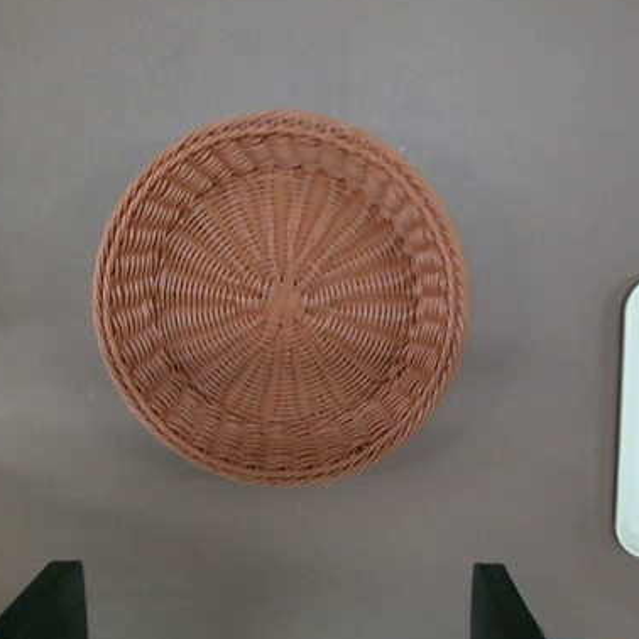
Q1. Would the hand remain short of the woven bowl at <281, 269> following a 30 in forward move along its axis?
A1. nope

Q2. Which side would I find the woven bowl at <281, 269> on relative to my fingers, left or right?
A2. Left for the woven bowl at <281, 269>.

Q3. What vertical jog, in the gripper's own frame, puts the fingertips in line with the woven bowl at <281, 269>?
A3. You'd move 2.5 in up.

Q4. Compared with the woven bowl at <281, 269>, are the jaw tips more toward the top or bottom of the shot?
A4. The jaw tips are closer to the bottom edge than the woven bowl at <281, 269>.

